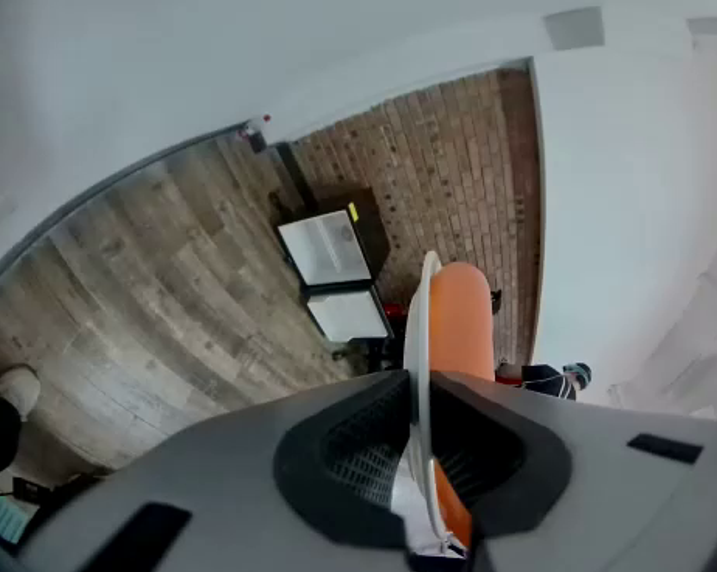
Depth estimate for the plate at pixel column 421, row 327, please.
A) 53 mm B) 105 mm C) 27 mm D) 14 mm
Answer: B) 105 mm
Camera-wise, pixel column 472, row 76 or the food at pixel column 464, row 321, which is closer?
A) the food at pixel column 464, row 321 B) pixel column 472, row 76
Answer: A) the food at pixel column 464, row 321
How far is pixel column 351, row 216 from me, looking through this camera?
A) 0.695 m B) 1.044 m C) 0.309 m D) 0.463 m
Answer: B) 1.044 m
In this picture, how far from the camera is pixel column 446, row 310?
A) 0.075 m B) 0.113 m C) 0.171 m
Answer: B) 0.113 m
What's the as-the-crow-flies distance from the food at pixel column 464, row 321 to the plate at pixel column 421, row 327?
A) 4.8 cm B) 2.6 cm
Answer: B) 2.6 cm
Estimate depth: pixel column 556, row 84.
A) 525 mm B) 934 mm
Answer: A) 525 mm
